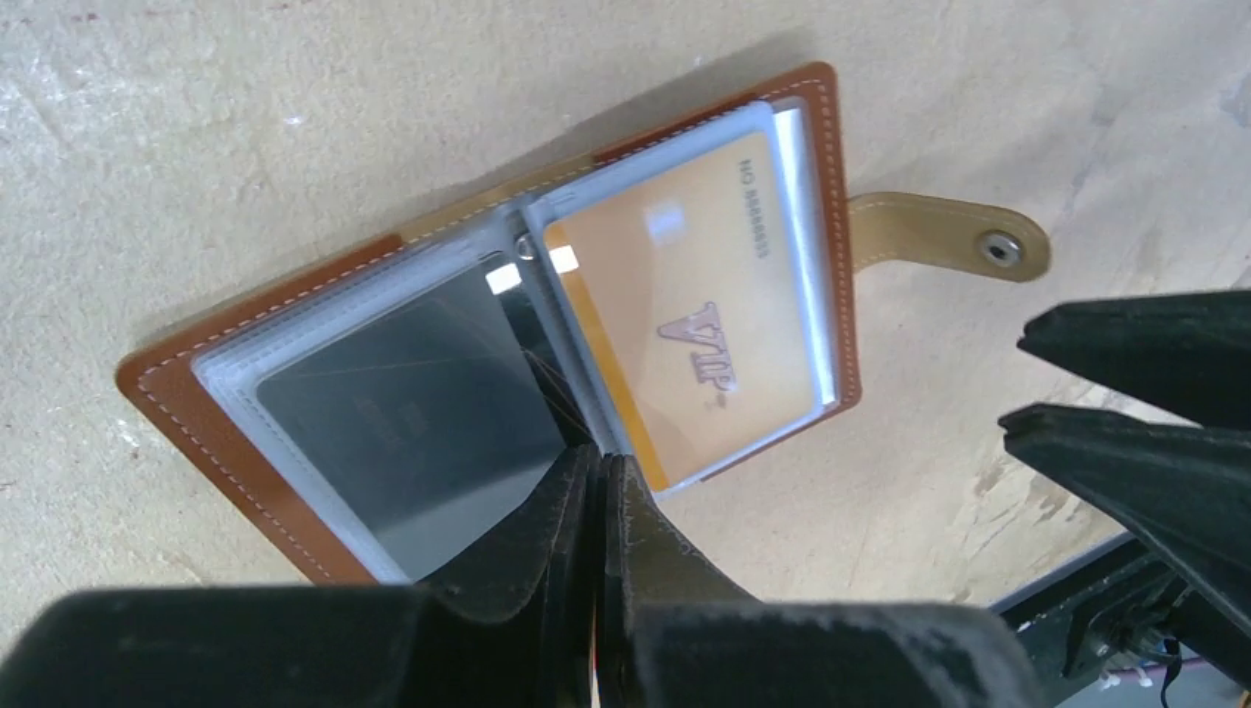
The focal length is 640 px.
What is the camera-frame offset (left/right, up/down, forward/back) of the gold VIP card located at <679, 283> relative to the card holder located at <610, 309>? right: 1.6 centimetres, up: 0.6 centimetres, forward: 0.4 centimetres
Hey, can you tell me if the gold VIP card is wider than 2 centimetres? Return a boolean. true
